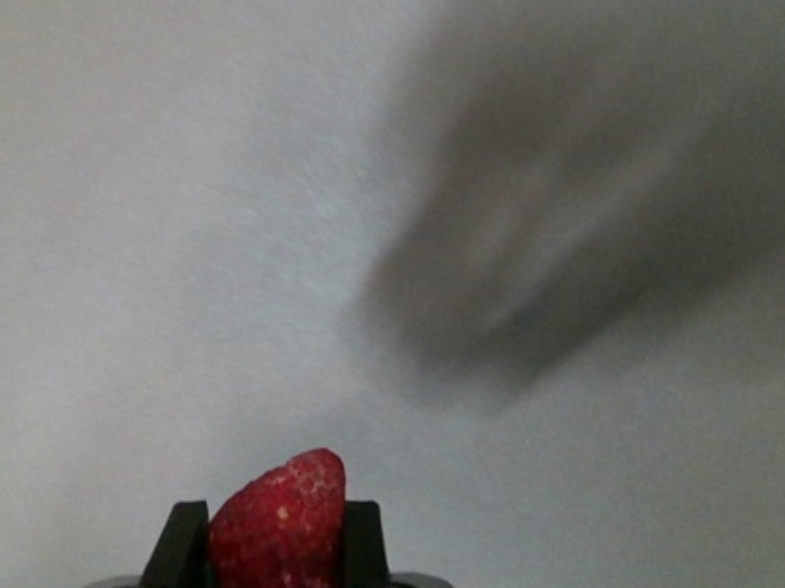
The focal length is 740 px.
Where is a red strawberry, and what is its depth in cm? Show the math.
Pixel: (275, 535)
Edge pixels: (209, 541), (340, 541)
Apparent span = 340 - 209 = 131 px
True span ~ 2.6 cm
Distance from the camera = focal length * true span / apparent span = 740 * 2.6 / 131 = 14.7 cm
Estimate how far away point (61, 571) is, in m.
0.298
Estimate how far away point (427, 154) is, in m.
0.152
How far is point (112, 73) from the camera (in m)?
0.170
